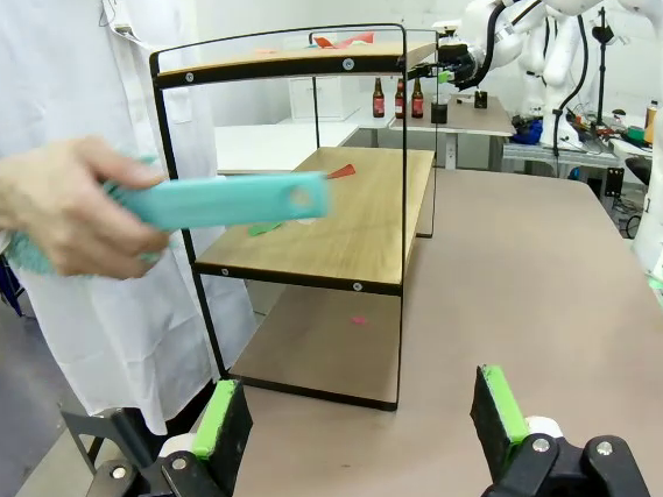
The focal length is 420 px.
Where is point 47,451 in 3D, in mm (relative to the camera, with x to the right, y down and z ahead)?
(-1074, 755, 1208)

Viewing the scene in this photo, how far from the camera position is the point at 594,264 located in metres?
0.635

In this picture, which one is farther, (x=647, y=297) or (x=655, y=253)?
(x=655, y=253)

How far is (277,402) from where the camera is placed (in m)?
0.441

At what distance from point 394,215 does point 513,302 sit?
0.810 ft

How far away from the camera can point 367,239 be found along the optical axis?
0.416 metres

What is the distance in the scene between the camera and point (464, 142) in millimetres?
3464

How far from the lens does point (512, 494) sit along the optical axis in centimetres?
7.3

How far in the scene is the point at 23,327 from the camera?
186.4cm

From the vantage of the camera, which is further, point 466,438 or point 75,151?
point 466,438

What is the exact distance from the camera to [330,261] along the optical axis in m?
0.384

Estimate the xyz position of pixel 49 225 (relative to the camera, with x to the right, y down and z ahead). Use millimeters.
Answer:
(-178, -16, 226)

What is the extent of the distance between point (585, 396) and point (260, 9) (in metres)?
2.448

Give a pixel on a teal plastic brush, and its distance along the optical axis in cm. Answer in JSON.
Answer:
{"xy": [223, 199], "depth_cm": 25.0}

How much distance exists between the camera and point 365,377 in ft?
1.530

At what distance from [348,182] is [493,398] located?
0.466 m

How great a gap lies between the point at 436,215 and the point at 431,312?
1.034ft

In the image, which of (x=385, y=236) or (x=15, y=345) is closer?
(x=385, y=236)
